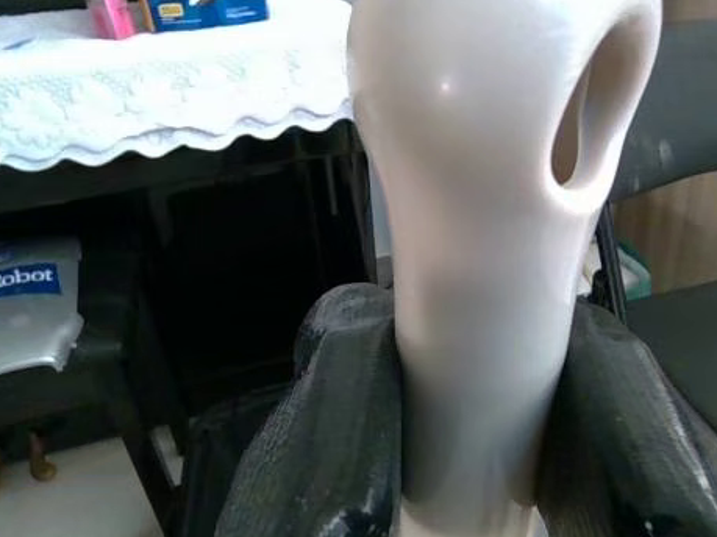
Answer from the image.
1. Tell me the distance between the camera and the spot at [389, 366]. Use millimeters. Digits only.
73
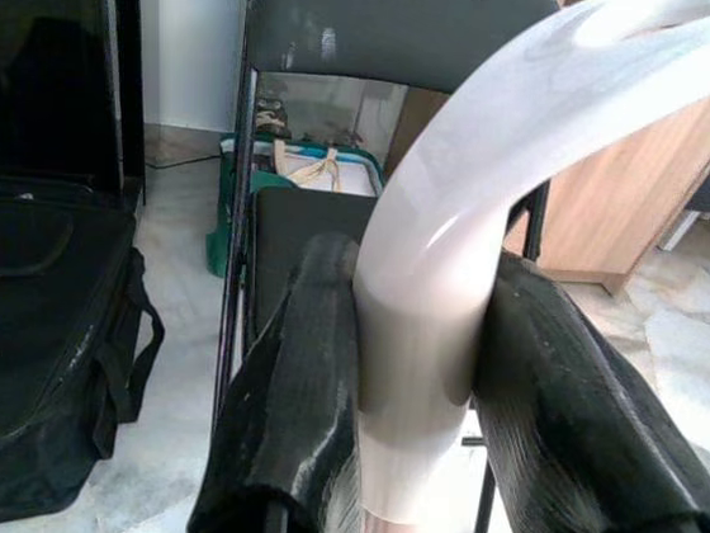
2. Tell me the distance between the camera and the spot at [342, 282]. Use millimeters. Digits only.
77
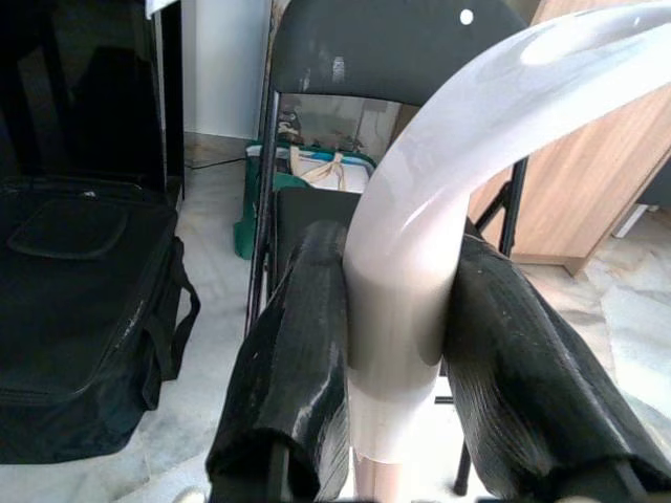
3. Tell me the distance between the camera and the spot at [645, 148]. Use millimeters. Digits only.
1103
